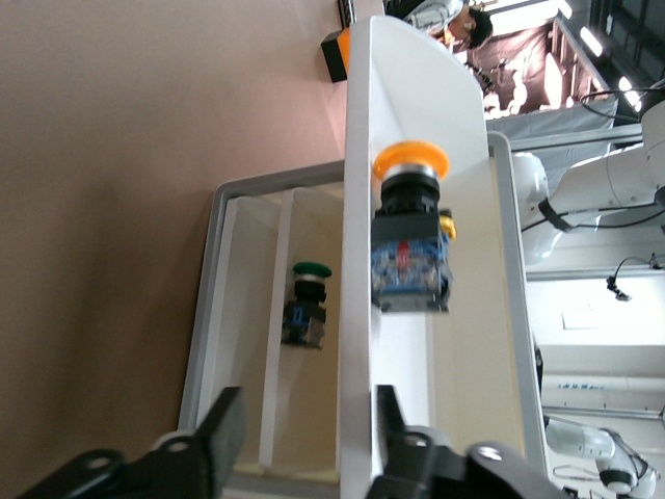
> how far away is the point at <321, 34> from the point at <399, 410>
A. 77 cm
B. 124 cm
A
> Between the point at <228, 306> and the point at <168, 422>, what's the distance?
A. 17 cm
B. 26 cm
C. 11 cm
C
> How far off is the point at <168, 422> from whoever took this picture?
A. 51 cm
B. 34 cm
B
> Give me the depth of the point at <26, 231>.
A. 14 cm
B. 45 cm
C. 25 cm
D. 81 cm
C
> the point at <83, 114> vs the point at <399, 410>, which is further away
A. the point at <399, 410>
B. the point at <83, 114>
B
